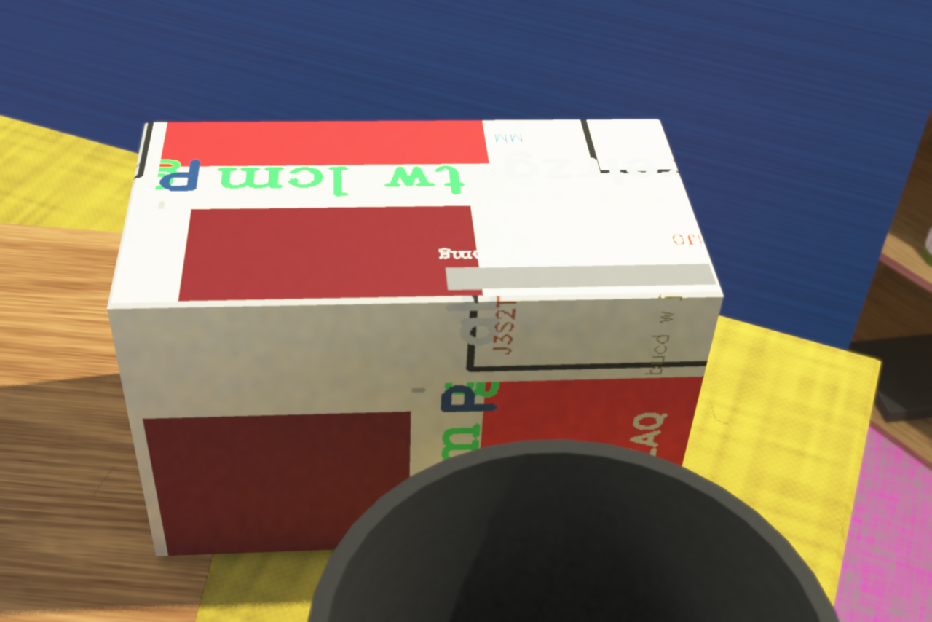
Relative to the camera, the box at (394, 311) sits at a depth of 24.4 centimetres.
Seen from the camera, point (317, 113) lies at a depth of 76.5 centimetres.
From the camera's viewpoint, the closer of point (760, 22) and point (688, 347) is point (688, 347).
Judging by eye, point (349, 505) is 28.2 centimetres from the camera.
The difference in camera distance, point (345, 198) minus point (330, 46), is -46.3 centimetres.
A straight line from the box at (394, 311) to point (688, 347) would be 6.3 centimetres long.
